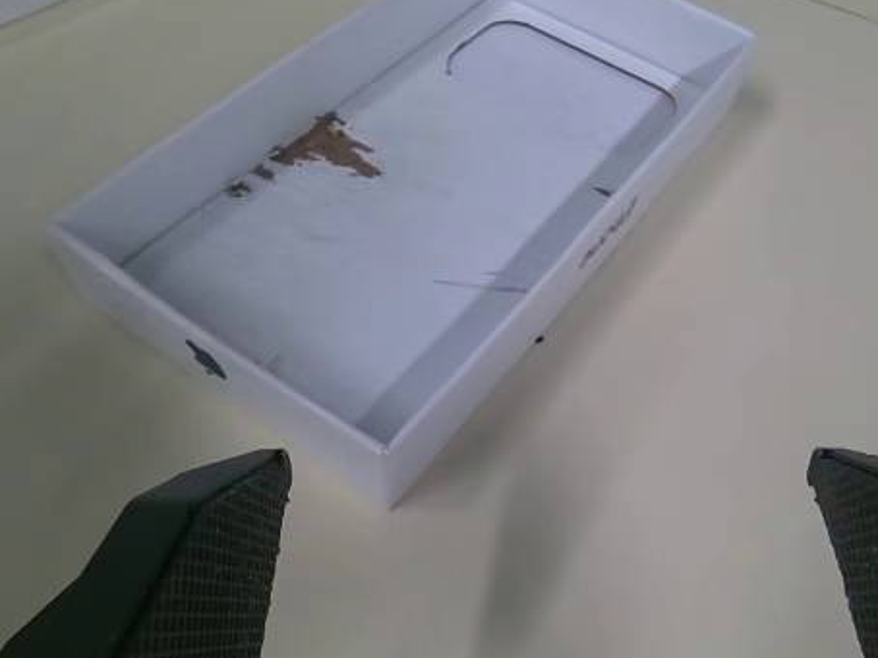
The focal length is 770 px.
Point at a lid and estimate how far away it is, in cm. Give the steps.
Location: (418, 192)
Edges: (286, 57), (576, 292)
Size in the image = √((576 - 286)² + (292 - 57)²) = 373 px
Physical size ≈ 10.8 cm
Distance from the camera = focal length × physical size / size in the image = 770 × 10.8 / 373 = 22.3 cm
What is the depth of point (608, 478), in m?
0.18
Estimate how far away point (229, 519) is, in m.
0.08
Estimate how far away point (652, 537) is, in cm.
17.6
